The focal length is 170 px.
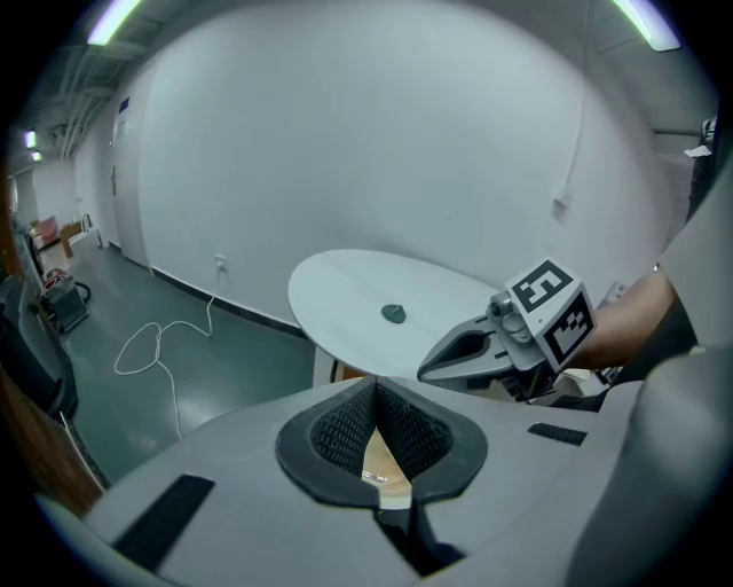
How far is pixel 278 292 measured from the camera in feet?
3.297

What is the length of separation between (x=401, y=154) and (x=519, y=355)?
0.783m

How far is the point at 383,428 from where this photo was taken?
0.308ft

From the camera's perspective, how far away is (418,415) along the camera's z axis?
0.210 ft

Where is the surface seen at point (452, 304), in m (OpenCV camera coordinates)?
(0.255, 0.038, 0.502)

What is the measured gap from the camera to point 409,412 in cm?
7.0

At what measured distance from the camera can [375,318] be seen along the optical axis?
1.160 feet

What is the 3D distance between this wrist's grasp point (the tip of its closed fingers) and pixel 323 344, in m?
0.175

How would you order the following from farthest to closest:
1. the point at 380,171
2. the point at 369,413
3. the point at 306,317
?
1. the point at 380,171
2. the point at 306,317
3. the point at 369,413

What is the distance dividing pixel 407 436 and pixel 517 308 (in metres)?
0.164

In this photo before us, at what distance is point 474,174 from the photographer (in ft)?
1.935

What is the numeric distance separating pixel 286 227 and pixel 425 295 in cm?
74.4

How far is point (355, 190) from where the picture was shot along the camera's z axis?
2.270 ft

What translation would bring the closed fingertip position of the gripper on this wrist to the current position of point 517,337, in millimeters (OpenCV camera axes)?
(135, -9, 26)

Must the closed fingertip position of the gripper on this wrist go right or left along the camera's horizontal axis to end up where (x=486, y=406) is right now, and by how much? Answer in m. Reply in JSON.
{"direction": "right", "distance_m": 0.041}

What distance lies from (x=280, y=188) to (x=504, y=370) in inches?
39.17

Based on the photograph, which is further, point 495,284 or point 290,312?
point 290,312

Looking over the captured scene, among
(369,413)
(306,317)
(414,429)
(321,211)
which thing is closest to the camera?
(414,429)

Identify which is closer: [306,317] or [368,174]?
[306,317]

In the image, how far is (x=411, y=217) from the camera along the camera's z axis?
71.7 centimetres

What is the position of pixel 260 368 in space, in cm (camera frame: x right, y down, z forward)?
(-66.9, 47.0, 90.7)

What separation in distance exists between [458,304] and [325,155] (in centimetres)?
79.9

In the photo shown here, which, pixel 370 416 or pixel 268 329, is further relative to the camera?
pixel 268 329

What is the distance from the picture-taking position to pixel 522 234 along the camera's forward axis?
0.665m

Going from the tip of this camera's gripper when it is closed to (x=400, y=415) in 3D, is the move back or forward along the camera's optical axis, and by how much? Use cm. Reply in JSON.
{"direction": "back", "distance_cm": 3.3}

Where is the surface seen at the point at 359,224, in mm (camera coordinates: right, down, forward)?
(-50, -310, 759)

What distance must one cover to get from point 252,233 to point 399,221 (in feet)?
2.606
